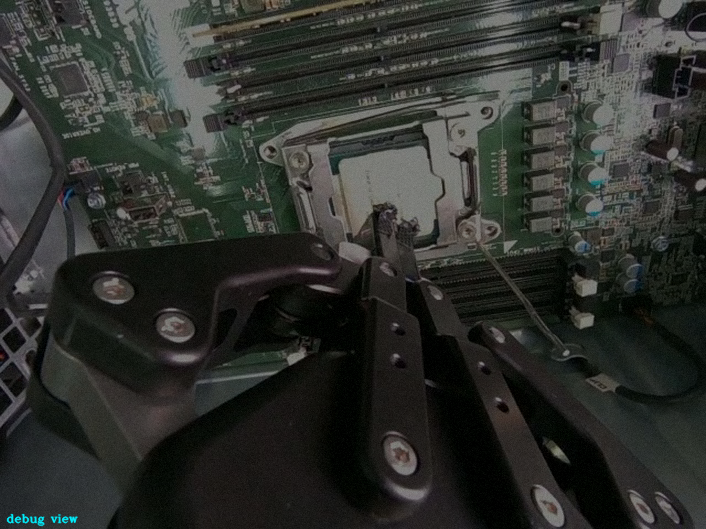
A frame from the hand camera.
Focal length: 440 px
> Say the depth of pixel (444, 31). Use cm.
17 centimeters
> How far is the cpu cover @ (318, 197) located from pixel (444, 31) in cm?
8 centimeters
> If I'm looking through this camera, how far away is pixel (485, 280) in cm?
22 centimeters
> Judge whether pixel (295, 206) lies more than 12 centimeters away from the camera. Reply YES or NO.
YES
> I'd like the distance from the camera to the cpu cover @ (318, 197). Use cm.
20 centimeters
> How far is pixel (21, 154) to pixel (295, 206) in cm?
14 centimeters
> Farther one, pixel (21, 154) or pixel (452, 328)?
pixel (21, 154)
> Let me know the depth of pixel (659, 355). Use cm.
21 centimeters
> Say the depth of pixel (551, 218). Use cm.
20 centimeters
